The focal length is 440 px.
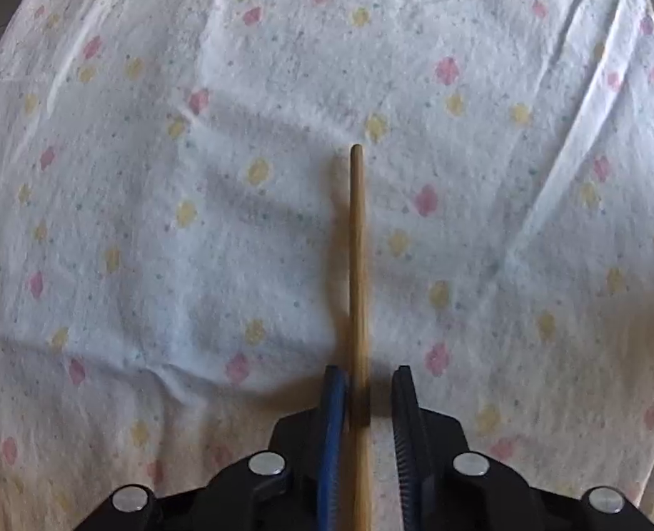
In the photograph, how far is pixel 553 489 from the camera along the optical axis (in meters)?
0.122

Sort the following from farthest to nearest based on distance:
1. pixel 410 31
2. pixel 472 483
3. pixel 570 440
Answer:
pixel 410 31 → pixel 570 440 → pixel 472 483

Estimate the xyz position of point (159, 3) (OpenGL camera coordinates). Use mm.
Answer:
(-73, 110, -152)

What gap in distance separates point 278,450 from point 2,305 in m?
0.133

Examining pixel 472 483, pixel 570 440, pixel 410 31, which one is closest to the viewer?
pixel 472 483

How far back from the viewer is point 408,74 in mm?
142

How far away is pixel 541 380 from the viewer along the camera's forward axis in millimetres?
127

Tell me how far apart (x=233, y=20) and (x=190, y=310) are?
110 mm

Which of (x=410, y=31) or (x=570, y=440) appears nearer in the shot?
(x=570, y=440)

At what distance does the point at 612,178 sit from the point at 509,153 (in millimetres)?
42

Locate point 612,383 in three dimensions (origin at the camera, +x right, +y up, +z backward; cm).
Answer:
(9.8, -4.1, -12.4)

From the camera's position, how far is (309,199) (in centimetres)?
13.8

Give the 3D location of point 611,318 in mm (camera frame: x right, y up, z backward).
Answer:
(97, -18, -127)

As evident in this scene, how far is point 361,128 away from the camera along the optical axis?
0.459 ft

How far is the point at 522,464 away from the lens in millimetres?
123

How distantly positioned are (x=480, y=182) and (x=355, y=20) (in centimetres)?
7.7

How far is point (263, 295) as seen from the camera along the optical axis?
135 mm

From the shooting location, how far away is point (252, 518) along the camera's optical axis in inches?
2.52

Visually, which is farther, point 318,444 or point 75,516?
point 75,516

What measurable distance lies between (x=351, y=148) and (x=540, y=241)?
2.73 inches

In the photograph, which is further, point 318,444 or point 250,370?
point 250,370

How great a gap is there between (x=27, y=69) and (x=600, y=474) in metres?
0.289

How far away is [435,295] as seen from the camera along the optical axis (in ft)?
0.434
